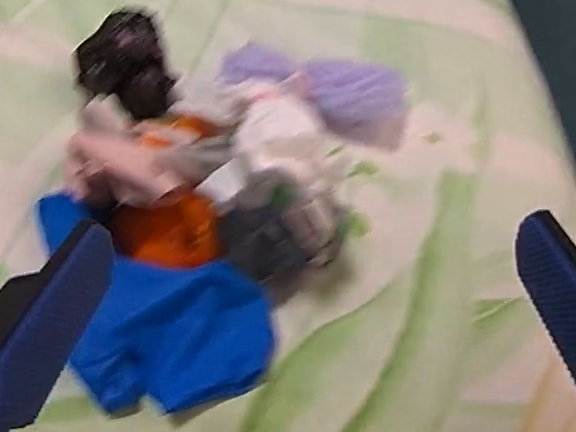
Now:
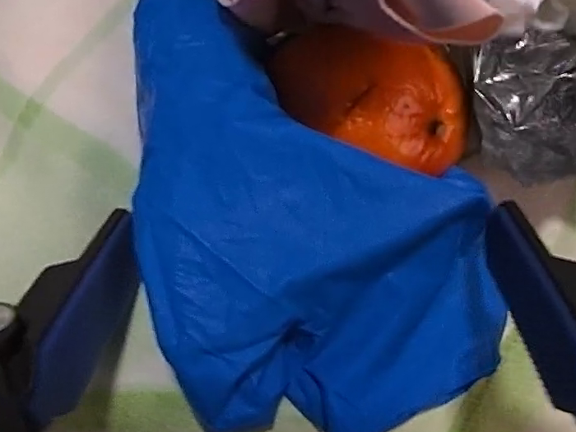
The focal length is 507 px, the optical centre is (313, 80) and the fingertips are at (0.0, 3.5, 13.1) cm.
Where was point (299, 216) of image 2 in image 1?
[118, 297]
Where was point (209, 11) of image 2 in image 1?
[71, 204]
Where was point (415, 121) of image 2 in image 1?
[180, 240]
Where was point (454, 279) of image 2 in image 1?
[228, 321]
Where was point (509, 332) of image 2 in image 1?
[284, 351]
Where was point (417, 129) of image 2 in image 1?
[180, 244]
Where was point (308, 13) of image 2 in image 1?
[114, 198]
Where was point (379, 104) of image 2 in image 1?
[159, 235]
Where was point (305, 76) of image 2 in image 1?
[125, 227]
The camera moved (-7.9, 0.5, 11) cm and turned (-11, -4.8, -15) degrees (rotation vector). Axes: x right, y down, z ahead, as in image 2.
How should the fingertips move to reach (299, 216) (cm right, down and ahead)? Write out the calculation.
Match in image 1: (118, 297)
Lens distortion: too large to triangulate
Depth: about 9.7 cm
Right of the camera = (x - centre x) * depth / focal length = (299 - 313) * 9.7 / 507 = -0.3 cm
Down from the camera = (y - centre y) * depth / focal length = (216 - 80) * 9.7 / 507 = 2.6 cm
Offset = (right, down, depth) - fingertips = (-0.3, 2.6, 9.7) - (0.0, 3.5, 13.1) = (-0.3, -0.9, -3.4) cm
Would the fingertips close on that exact spot? maybe
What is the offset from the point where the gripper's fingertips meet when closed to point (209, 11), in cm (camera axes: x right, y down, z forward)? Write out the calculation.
Match in image 1: (71, 204)
Lens distortion: too large to triangulate
Depth: about 12.9 cm
Right of the camera = (x - centre x) * depth / focal length = (209 - 313) * 12.9 / 507 = -2.6 cm
Down from the camera = (y - centre y) * depth / focal length = (11 - 80) * 12.9 / 507 = -1.8 cm
Offset = (right, down, depth) - fingertips = (-2.6, -1.8, 12.9) - (0.0, 3.5, 13.1) = (-2.6, -5.3, -0.2) cm
Would the fingertips close on that exact spot? no
